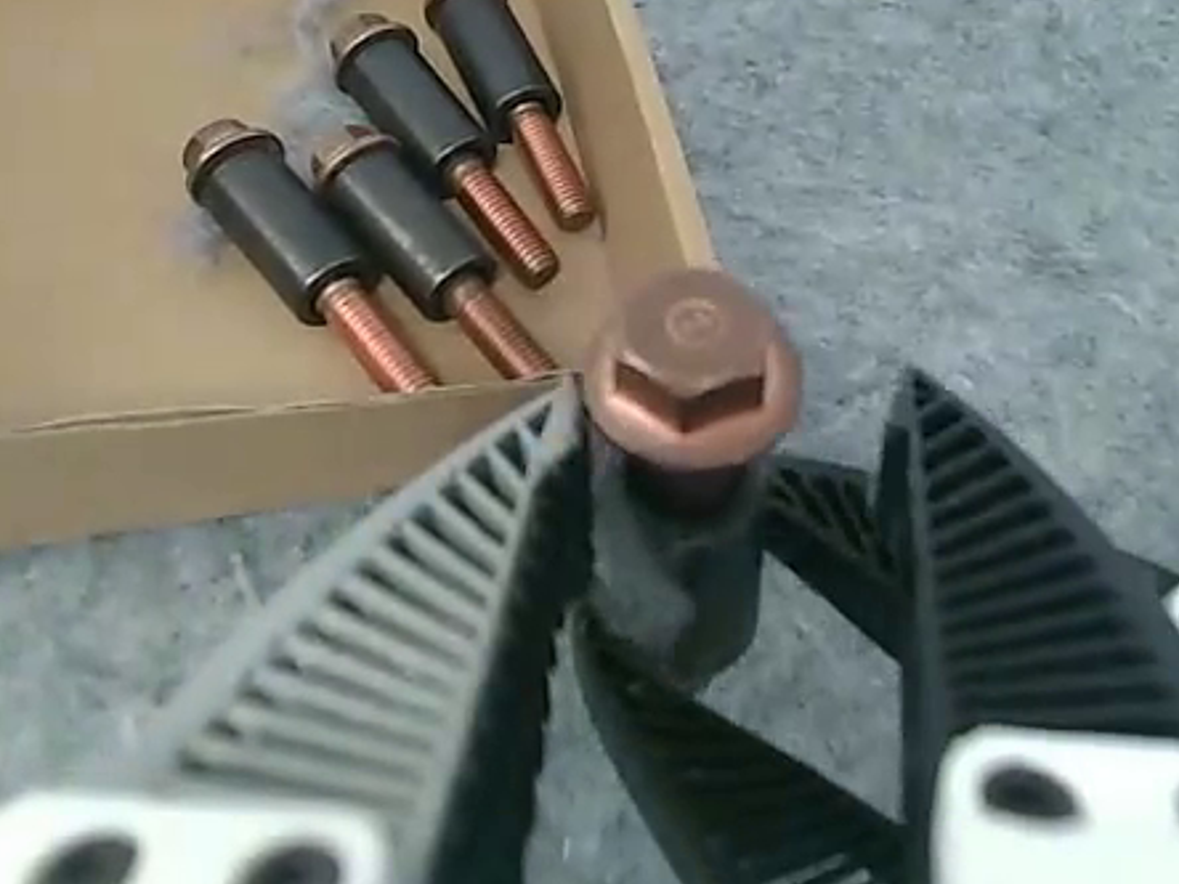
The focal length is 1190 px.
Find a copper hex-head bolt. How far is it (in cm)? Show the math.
Location: (471, 11)
Edges: (481, 115), (550, 80)
Apparent size = sqrt((550 - 481)**2 + (115 - 80)**2) = 77 px
Real size ~ 1.8 cm
Depth = focal length * real size / apparent size = 1190 * 1.8 / 77 = 27.8 cm
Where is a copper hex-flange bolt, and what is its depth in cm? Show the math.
Location: (694, 375)
Edges: (622, 310), (765, 453)
Apparent size = sqrt((765 - 622)**2 + (453 - 310)**2) = 202 px
Real size ~ 1.9 cm
Depth = focal length * real size / apparent size = 1190 * 1.9 / 202 = 11.2 cm
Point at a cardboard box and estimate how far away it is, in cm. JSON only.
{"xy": [86, 380], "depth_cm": 23.5}
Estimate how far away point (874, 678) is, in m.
0.237
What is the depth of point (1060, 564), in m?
0.099
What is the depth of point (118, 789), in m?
0.074
